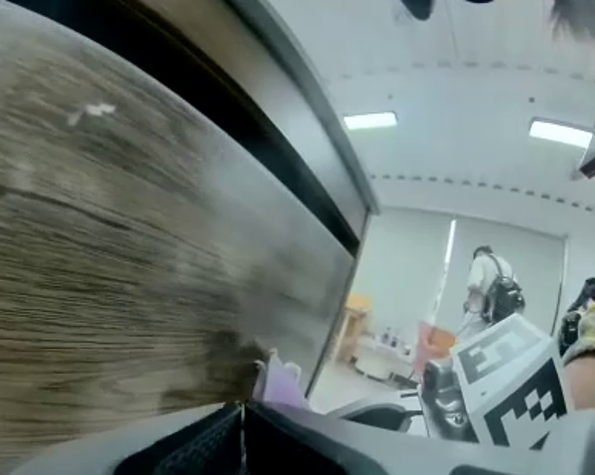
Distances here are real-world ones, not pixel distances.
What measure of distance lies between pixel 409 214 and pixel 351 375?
8.632ft

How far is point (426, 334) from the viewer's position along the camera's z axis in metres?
2.65

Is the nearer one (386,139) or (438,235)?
(386,139)

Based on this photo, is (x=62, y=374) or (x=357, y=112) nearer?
(x=62, y=374)

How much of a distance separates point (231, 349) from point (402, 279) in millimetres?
3784

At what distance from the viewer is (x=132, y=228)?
0.268ft

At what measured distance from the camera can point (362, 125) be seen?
2.52 metres

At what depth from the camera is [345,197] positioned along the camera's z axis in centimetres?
25.2

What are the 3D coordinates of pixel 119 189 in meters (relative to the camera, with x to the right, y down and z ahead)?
(-0.069, -0.022, 0.076)

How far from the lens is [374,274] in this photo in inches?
145.84

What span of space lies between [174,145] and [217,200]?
3.6 centimetres

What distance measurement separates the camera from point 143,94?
0.264 feet

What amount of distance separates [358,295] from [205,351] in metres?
3.62

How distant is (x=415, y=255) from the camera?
3550mm

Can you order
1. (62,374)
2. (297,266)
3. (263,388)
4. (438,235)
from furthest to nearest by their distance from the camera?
(438,235)
(297,266)
(263,388)
(62,374)

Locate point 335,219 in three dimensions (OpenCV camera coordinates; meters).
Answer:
(0.041, -0.020, 0.257)

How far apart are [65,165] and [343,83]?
292.1 cm

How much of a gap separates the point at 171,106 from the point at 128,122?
0.02 meters

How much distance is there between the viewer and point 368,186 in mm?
294

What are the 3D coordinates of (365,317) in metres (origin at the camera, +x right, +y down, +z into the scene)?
(1.015, 1.120, 3.299)

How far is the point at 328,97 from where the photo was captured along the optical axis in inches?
7.30

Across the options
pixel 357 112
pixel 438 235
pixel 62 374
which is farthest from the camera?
pixel 438 235

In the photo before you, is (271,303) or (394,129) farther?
(394,129)
